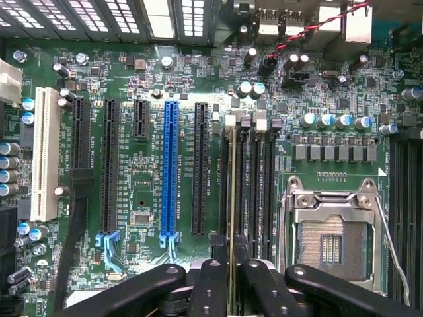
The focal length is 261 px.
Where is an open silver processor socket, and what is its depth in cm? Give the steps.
Pixel: (330, 237)
Edges: (279, 231), (382, 235)
Size in pixels = √((382 - 279)² + (235 - 231)²) = 103 px
True size ≈ 7.6 cm
Depth = focal length · true size / size in pixels = 261 · 7.6 / 103 = 19.3 cm
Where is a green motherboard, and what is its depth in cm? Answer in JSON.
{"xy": [152, 184], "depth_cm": 18.2}
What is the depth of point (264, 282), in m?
0.092
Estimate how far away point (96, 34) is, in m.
0.174
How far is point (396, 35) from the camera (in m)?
0.190
